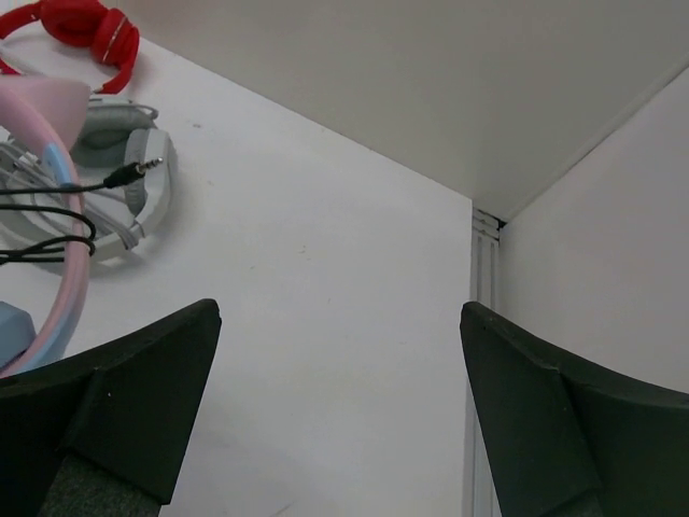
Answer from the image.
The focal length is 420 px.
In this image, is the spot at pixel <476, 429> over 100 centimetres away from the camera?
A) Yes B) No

B

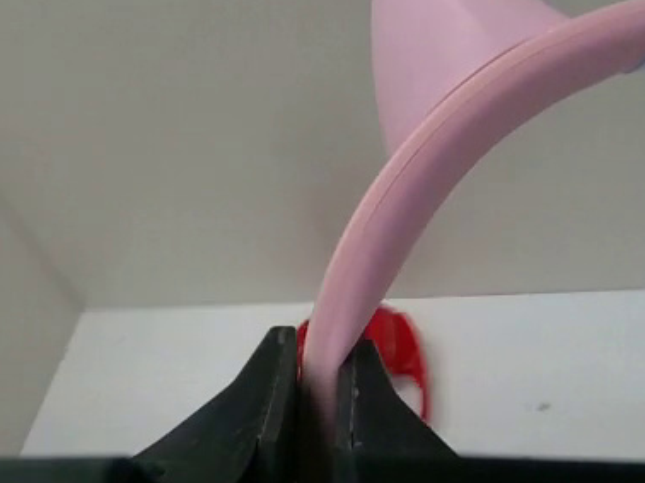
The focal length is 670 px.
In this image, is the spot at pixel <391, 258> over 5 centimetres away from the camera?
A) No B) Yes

B

